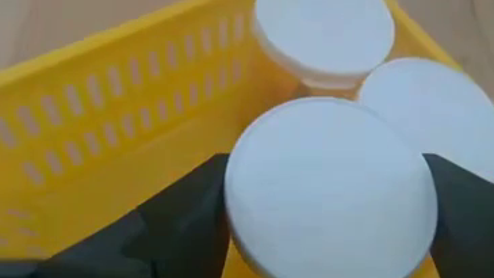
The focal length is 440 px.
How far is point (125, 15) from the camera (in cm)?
20.9
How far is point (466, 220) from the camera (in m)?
0.079
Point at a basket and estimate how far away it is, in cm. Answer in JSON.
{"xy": [39, 151], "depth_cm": 14.1}
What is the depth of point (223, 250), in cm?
9.9
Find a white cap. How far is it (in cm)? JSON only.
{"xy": [330, 201], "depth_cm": 9.5}
